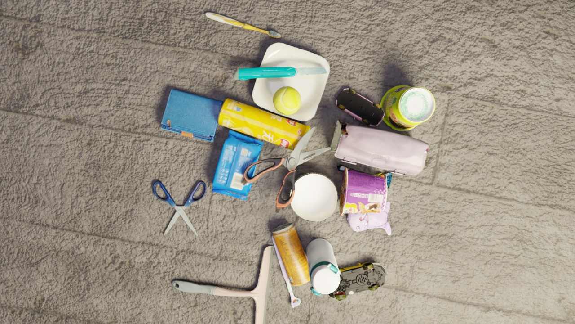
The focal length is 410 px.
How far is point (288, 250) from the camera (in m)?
0.985
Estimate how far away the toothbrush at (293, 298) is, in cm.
103.7
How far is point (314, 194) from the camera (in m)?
0.966
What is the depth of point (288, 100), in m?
0.918
